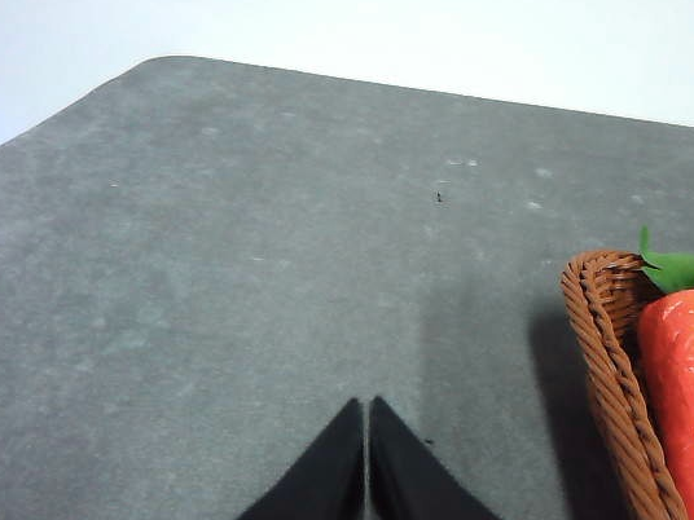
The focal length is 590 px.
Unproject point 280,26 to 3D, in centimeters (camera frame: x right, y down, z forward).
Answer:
(-7.8, -27.5, 70.3)

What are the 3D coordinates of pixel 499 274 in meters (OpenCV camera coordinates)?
(0.103, 0.010, 0.393)

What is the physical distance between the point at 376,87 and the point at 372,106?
0.07 metres

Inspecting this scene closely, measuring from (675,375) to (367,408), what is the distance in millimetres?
130

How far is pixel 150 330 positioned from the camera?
0.32m

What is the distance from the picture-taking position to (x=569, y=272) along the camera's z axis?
0.28 meters

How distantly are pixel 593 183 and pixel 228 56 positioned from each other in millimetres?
456

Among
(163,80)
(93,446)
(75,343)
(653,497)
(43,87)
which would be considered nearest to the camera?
(653,497)

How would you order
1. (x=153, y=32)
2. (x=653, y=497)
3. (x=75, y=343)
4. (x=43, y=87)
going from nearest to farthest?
(x=653, y=497)
(x=75, y=343)
(x=153, y=32)
(x=43, y=87)

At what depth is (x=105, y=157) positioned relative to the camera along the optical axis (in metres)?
0.48

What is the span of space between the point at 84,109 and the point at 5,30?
289 mm

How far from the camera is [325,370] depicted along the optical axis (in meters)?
0.30

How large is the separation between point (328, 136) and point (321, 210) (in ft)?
0.48

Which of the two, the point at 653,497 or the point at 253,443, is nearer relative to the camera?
the point at 653,497

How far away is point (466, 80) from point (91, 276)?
0.52 metres

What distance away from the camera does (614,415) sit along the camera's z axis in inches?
8.09

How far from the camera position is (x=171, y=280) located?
35.5 centimetres

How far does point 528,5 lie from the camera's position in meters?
0.65

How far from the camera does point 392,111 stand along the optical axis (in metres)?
0.65

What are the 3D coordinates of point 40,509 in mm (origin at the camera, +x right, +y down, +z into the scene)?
(-116, 95, 228)

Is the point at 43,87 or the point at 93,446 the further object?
the point at 43,87

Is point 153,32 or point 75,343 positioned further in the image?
point 153,32

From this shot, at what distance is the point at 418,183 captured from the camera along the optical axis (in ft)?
1.64
